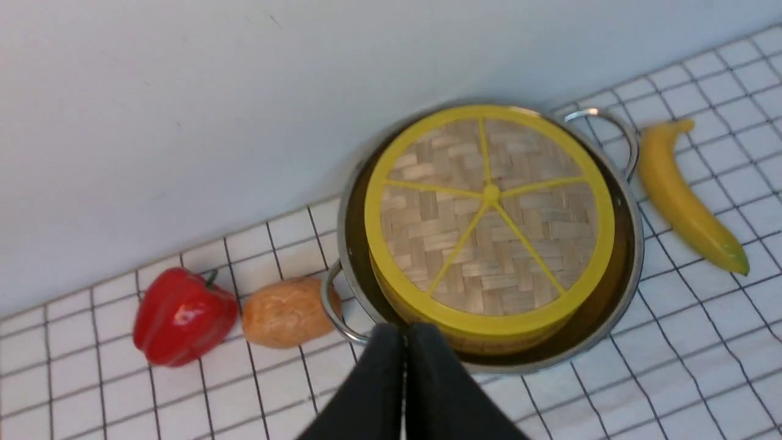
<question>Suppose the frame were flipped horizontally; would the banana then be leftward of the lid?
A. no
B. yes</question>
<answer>B</answer>
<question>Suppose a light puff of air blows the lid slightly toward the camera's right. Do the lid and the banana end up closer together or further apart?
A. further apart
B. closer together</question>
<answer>B</answer>
